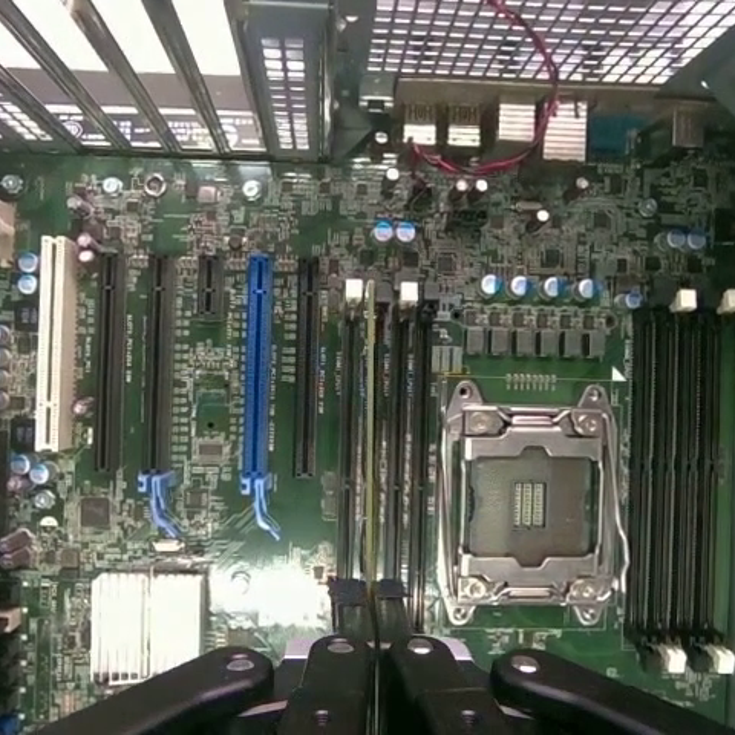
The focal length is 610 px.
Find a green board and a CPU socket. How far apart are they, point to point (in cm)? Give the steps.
Green board: at (314, 210), depth ~ 25.8 cm
CPU socket: at (532, 535), depth ~ 25.7 cm
Gap in the image plane ~ 16.7 cm
Depth gap = 25.8 - 25.7 = 0.1 cm
Distance = sqrt(gap in the image plane**2 + depth gap**2) = sqrt(16.7**2 + 0.1**2) = 16.7 cm
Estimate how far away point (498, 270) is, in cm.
26.0
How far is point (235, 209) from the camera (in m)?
0.257
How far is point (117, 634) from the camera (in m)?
0.245
